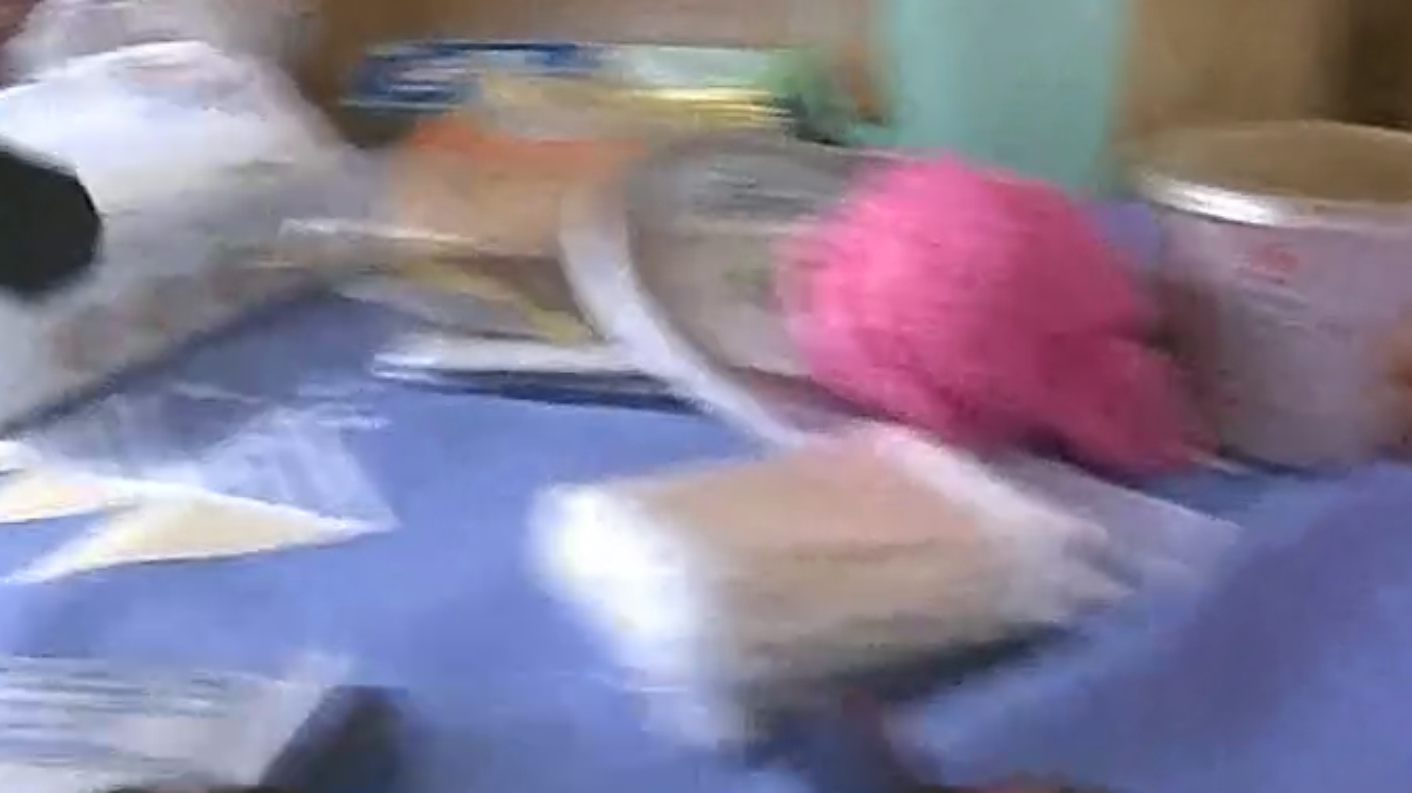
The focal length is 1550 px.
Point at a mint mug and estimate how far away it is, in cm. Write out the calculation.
Position in the image: (998, 32)
Edges: (870, 13), (1131, 41)
Apparent size = √((1131 - 870)² + (41 - 13)²) = 262 px
Real size ≈ 8.5 cm
Distance = focal length × real size / apparent size = 1550 × 8.5 / 262 = 50.3 cm
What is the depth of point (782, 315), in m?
0.34
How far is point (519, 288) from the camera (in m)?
0.36
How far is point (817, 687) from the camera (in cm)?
23.0
